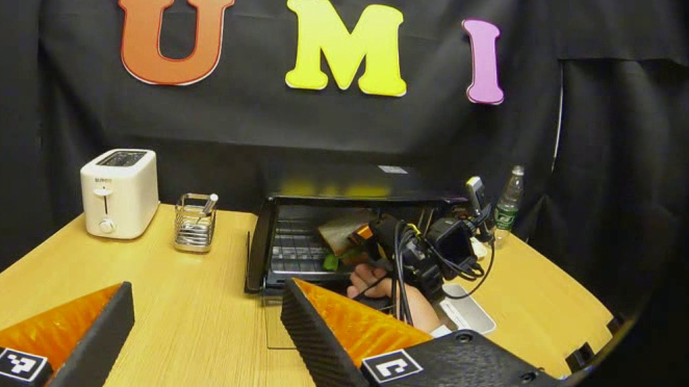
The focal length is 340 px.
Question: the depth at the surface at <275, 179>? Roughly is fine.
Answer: 48 cm.

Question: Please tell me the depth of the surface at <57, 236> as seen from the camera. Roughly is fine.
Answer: 44 cm.

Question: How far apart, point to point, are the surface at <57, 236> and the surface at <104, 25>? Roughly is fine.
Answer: 62 cm.

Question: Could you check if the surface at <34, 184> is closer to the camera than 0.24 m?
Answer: No.

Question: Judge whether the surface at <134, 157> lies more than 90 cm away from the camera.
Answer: No.

